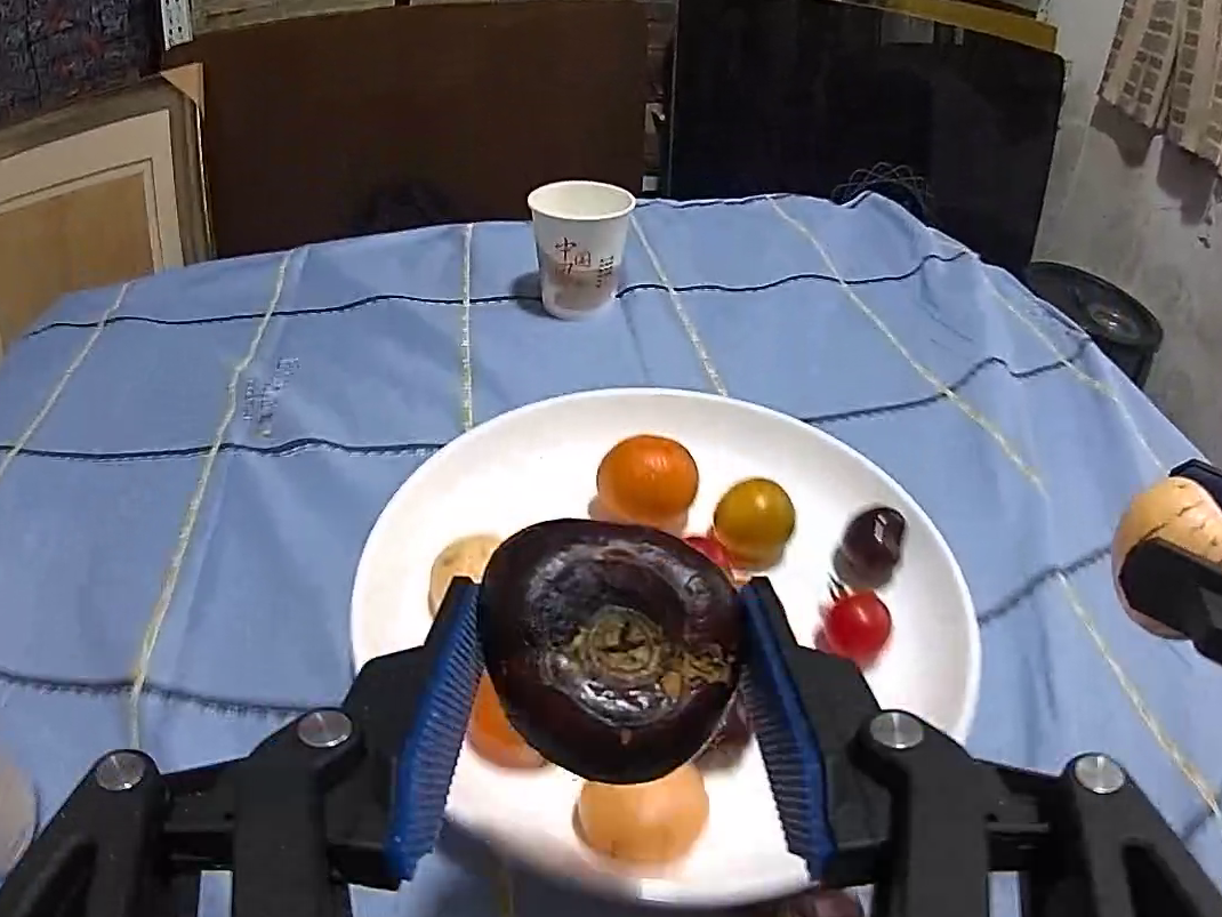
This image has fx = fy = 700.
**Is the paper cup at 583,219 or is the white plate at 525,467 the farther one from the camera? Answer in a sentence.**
The farther one is the paper cup.

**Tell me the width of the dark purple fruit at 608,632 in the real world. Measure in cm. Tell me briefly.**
Somewhere near 3.9 cm.

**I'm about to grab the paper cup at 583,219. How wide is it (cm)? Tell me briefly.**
Something like 5.9 cm.

